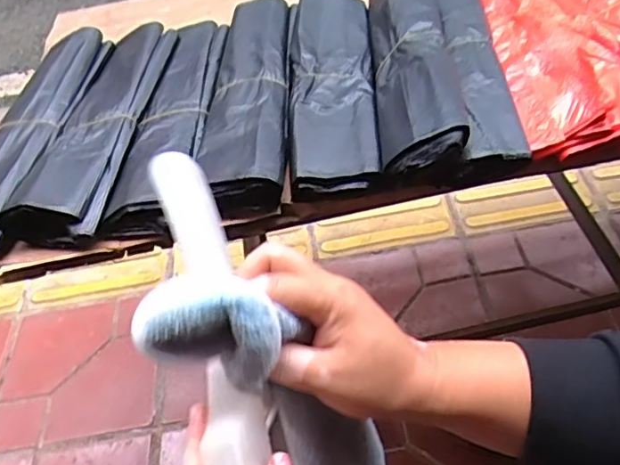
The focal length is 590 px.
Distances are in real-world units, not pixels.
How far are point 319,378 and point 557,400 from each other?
15.0 centimetres

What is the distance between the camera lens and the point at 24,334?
3.944 ft

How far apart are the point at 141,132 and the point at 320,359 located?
0.40 metres

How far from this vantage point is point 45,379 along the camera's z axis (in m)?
1.12

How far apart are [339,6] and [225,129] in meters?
0.26

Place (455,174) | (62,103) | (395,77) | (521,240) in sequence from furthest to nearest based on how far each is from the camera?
(521,240), (62,103), (395,77), (455,174)

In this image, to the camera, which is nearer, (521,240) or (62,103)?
(62,103)

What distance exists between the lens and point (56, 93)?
27.20 inches

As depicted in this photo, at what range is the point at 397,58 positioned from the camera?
60.7cm

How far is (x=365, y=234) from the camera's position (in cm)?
126.1

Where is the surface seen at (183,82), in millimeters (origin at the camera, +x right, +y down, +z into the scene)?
(-141, -169, 681)

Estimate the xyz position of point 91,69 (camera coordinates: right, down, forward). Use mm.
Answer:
(-260, -194, 730)

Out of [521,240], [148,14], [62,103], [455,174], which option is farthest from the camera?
[521,240]

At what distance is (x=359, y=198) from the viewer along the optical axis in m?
0.55

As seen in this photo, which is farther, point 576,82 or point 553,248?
point 553,248

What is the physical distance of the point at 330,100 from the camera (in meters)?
0.61

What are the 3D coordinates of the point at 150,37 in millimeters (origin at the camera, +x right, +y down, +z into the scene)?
(-196, -240, 749)

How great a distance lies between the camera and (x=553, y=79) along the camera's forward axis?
0.59 m

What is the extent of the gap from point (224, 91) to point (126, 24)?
299mm

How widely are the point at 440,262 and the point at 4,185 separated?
80.8 cm

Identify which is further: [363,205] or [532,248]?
[532,248]

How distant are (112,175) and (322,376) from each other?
350 millimetres

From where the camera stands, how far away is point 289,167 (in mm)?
565
